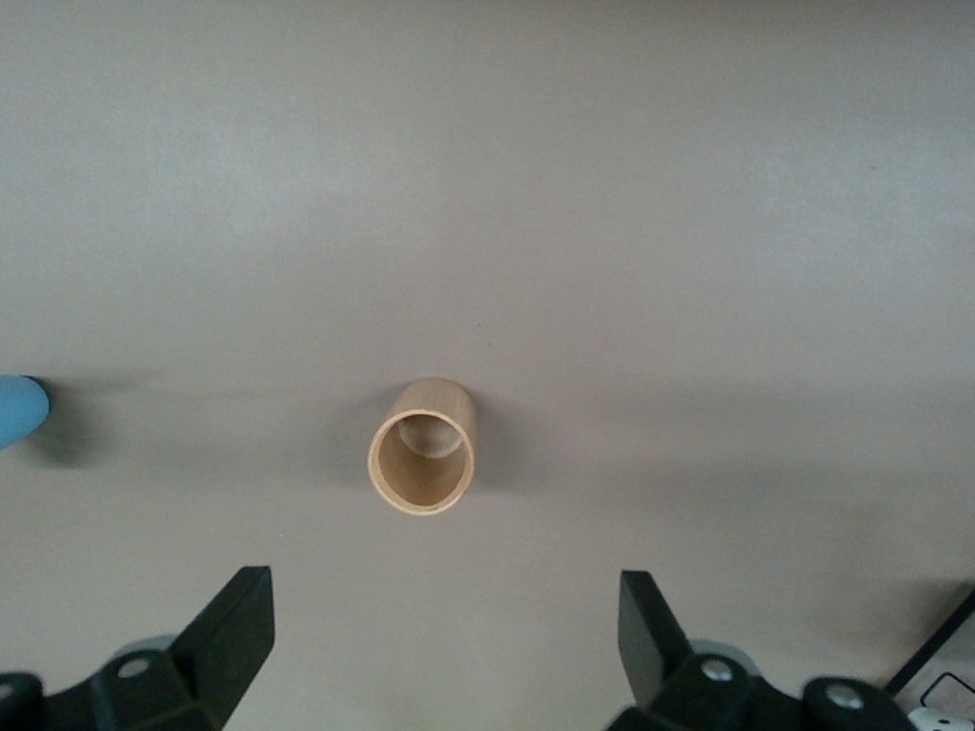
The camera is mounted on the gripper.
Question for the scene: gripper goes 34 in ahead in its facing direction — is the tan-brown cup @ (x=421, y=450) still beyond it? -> No
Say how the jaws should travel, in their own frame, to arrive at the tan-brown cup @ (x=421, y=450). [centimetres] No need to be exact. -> You'd move 5 cm to the left, 6 cm down and 37 cm forward.
